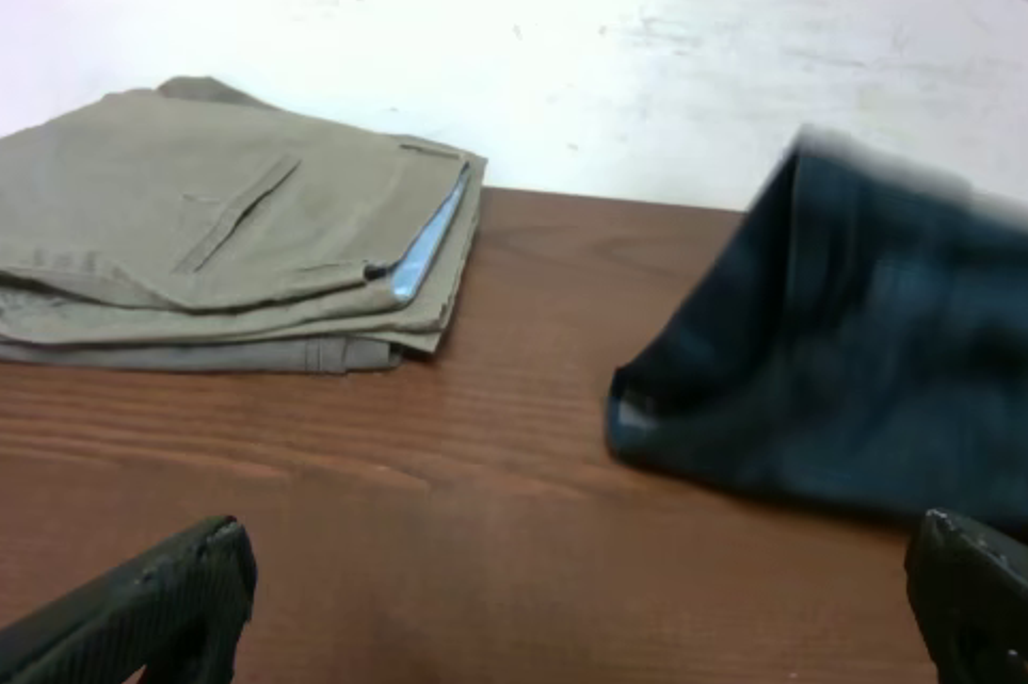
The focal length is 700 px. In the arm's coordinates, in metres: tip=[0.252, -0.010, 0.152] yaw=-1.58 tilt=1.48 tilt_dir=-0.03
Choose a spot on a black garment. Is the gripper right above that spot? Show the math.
Black garment: at (873, 378)
Spot straight below the gripper: below the image
Gap right in the image ≈ 0.156 m
Gap up in the image ≈ 0.200 m
Image right, in the arm's axes = (cos(yaw), sin(yaw)) = (cos(-1.58), sin(-1.58)) = (-0.009, -1.000)
Image up, in the arm's axes = (-sin(yaw), cos(yaw)) = (1.000, -0.009)
Move = gap right × image right + gap up × image up = 0.156 × (-0.009, -1.000) + 0.200 × (1.000, -0.009) = (0.199, -0.158) m
Goal = tip + move = (0.252, -0.010) + (0.199, -0.158) = (0.451, -0.168) m
Length of the move = √(0.199² + (-0.158)²) = 0.254 m
Lined up (within 0.02 m)? 0.254 ≥ 0.02, so no
